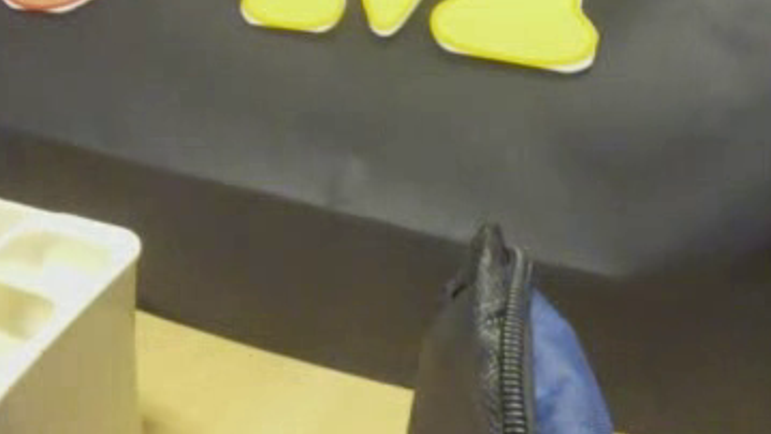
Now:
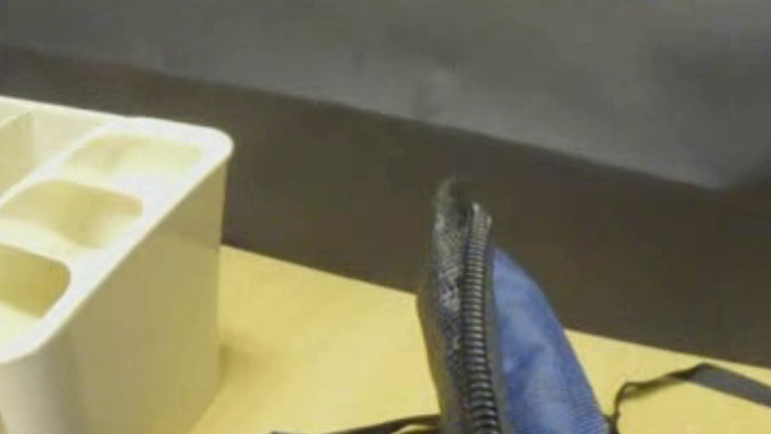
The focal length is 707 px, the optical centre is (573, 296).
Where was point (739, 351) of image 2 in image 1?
[654, 429]
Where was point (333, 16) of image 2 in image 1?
[255, 100]
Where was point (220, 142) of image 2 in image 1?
[129, 242]
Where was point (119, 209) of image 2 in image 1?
[38, 305]
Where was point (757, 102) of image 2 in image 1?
[658, 186]
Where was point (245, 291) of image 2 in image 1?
[175, 370]
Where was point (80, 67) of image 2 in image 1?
[29, 140]
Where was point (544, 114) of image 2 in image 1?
[451, 201]
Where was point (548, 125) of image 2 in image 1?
[455, 212]
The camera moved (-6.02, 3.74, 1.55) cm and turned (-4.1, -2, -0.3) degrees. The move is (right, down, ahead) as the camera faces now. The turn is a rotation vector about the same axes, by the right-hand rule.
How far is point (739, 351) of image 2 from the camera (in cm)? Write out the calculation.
Match in image 1: (654, 429)
Lens distortion: too large to triangulate
Depth by eye ~ 66.4 cm
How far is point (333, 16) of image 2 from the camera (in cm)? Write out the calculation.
Match in image 1: (255, 100)
Lens distortion: too large to triangulate
Depth by eye ~ 58.7 cm
